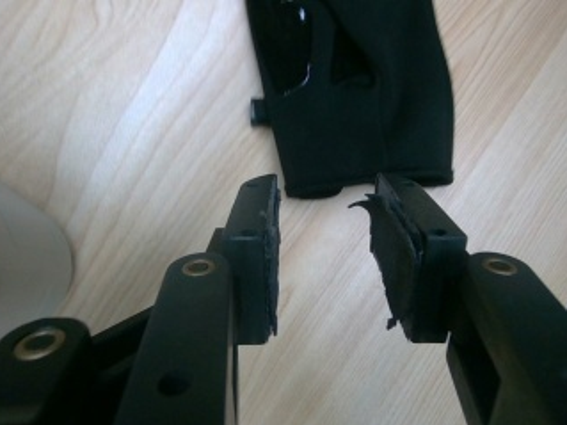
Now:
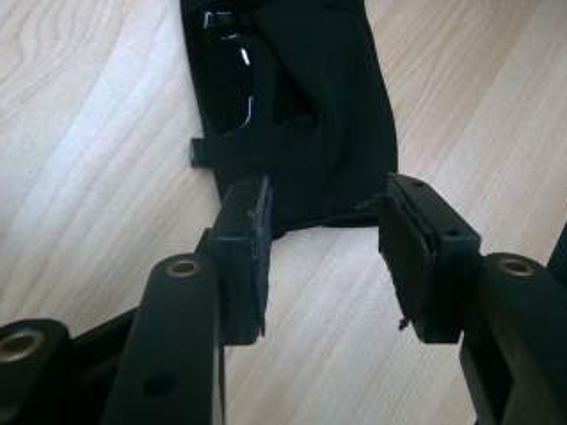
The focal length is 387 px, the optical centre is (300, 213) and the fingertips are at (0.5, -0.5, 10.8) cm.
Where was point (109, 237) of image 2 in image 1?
[175, 191]
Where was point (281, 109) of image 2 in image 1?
[339, 68]
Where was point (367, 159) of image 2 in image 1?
[423, 119]
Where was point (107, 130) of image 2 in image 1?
[173, 90]
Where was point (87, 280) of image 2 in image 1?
[156, 229]
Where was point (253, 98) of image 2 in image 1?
[311, 59]
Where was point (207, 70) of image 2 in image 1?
[266, 32]
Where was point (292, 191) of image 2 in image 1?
[348, 150]
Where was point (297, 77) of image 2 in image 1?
[355, 37]
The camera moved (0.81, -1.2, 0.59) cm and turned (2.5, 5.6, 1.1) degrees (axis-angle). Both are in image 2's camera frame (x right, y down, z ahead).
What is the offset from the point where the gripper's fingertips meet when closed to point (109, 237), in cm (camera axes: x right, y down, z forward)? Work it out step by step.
Match in image 1: (175, 191)
Lens distortion: small
Corrected for the turn = (175, 191) rotated by (-2.5, -5.6, -1.1) degrees = (132, 210)
Parallax in y = 210 - 237 = -27 px
Pixels from centre = 210 - 213 = -3 px
Depth = (focal length * move down - pixels from centre * move ahead) / parallax = (387 * (-1.2) - (-3) * 0.59) / (-27) = (-464.4 - (-1.77)) / (-27) = -462.63 / (-27) = 17.1 cm
Right of the camera = (x - centre x) * depth / focal length = (109 - 300) * 17.1 / 387 = -8.4 cm
Down from the camera = (y - centre y) * depth / focal length = (237 - 213) * 17.1 / 387 = 1.1 cm
From the fingertips = (right, down, depth) - fingertips = (-8.4, 1.1, 17.1) - (0.5, -0.5, 10.8) = (-8.9, 1.6, 6.3) cm
Between the fingers? no
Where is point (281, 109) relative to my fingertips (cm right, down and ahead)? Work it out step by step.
Match in image 1: (339, 68)
Lens distortion: small
Corrected for the turn = (339, 68) rotated by (-2.5, -5.6, -1.1) degrees = (298, 87)
Parallax in y = 87 - 109 = -22 px
Pixels from centre = 87 - 213 = -126 px
Depth = (focal length * move down - pixels from centre * move ahead) / parallax = (387 * (-1.2) - (-126) * 0.59) / (-22) = (-464.4 - (-74.34)) / (-22) = -390.06 / (-22) = 17.7 cm
Right of the camera = (x - centre x) * depth / focal length = (281 - 300) * 17.7 / 387 = -0.9 cm
Down from the camera = (y - centre y) * depth / focal length = (109 - 213) * 17.7 / 387 = -4.8 cm
From the fingertips = (right, down, depth) - fingertips = (-0.9, -4.8, 17.7) - (0.5, -0.5, 10.8) = (-1.4, -4.3, 6.9) cm
Between the fingers? no
